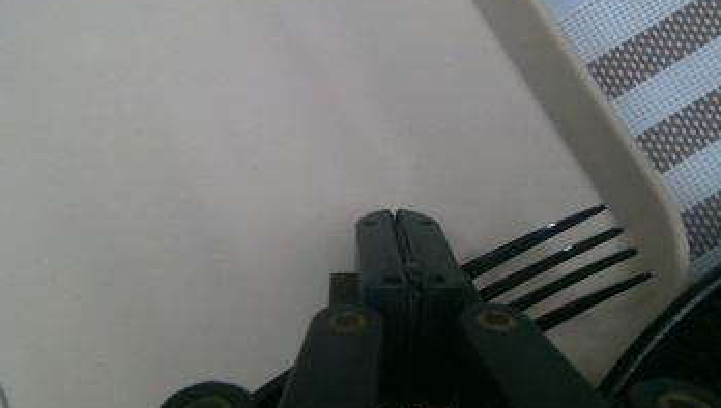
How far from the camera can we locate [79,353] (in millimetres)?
111

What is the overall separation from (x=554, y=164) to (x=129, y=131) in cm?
10.9

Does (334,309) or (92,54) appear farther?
(92,54)

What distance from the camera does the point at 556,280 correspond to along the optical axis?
110mm

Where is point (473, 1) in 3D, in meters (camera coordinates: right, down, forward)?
(0.029, -0.052, 0.116)

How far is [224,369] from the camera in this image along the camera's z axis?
0.11 metres

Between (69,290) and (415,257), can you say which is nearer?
(415,257)

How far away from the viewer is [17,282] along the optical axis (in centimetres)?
11.3

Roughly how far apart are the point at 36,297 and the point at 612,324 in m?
0.14

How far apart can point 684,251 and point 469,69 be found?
6.6 cm

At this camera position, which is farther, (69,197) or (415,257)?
(69,197)

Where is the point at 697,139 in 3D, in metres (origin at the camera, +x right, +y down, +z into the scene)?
(0.088, -0.017, 0.118)

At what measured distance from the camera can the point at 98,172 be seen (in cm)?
11.6

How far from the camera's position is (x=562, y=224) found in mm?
112

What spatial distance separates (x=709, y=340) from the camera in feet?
0.32

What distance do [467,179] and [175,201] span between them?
0.07m

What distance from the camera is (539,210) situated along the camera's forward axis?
11.3cm

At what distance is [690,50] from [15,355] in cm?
19.2

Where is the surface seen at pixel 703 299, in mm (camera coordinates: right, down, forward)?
(72, 20, 95)

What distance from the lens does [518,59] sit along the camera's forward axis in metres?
0.11

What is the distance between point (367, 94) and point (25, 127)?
0.295 feet
